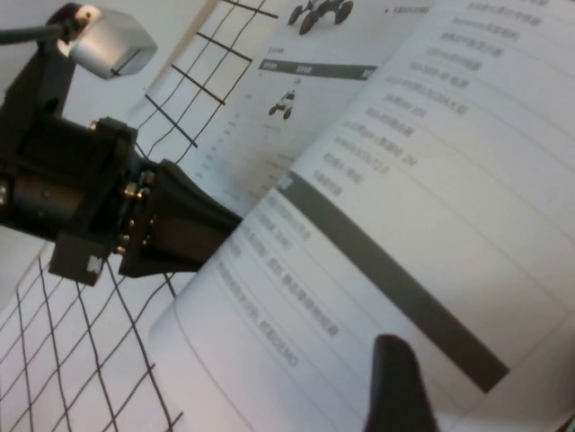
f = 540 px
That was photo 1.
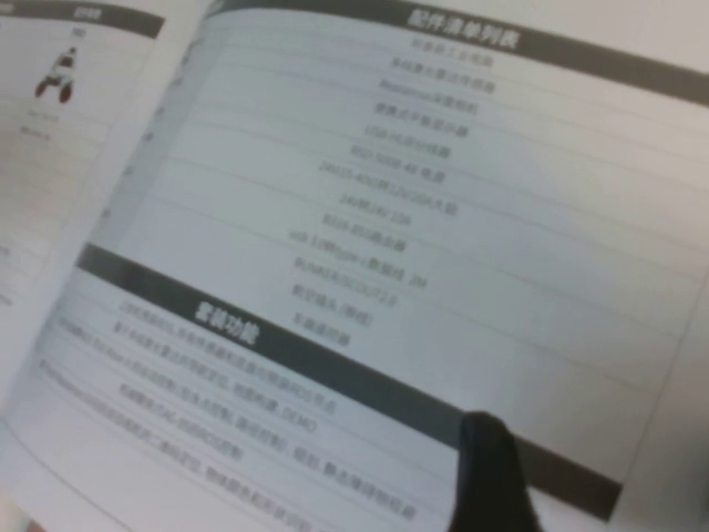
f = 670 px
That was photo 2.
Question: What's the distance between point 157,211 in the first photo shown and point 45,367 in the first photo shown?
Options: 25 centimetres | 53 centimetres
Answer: 25 centimetres

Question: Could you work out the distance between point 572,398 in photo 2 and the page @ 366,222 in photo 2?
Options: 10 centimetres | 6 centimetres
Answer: 6 centimetres

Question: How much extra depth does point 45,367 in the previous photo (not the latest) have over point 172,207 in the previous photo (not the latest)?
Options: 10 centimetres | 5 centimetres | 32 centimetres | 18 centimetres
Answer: 18 centimetres

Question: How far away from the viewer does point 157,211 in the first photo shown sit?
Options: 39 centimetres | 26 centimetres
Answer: 26 centimetres

